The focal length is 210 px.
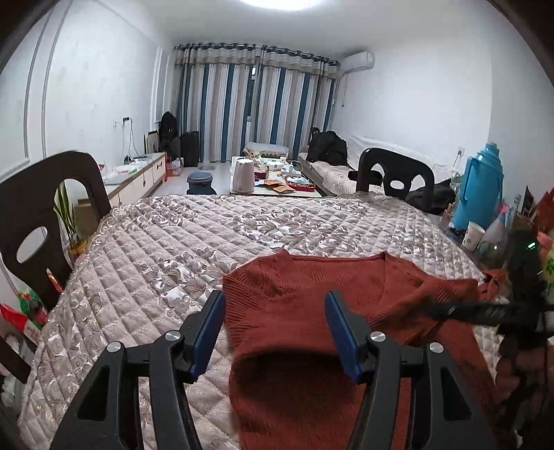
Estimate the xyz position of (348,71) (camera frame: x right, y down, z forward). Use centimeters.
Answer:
(142.6, -318.4, 294.8)

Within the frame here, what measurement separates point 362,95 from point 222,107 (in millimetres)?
2517

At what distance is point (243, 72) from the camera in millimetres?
3046

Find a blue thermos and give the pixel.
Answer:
(481, 187)

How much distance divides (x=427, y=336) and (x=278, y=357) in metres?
0.189

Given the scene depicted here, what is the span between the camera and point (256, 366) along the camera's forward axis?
0.524ft

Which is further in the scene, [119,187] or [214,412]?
[119,187]

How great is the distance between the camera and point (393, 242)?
0.413 m

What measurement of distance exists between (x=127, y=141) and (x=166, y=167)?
2.835 ft

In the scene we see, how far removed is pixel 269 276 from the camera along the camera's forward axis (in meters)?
0.272

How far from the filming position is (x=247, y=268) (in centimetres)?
27.5

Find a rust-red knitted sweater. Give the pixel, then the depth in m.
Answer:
(305, 301), 0.229 m

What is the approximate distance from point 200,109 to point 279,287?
13.615ft

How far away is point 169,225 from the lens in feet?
1.223

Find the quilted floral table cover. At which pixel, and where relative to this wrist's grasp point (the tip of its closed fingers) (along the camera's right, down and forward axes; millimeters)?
(156, 249), offset (-187, -16, 174)

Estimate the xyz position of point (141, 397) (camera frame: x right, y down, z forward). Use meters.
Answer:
(-0.118, 0.142, 0.121)

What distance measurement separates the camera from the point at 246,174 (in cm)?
128.1

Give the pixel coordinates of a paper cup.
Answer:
[473, 235]

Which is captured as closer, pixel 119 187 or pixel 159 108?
pixel 119 187

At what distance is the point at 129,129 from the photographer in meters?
1.872

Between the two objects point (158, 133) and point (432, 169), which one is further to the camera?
point (158, 133)

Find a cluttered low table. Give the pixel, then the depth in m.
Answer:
(277, 180), 1.609 m
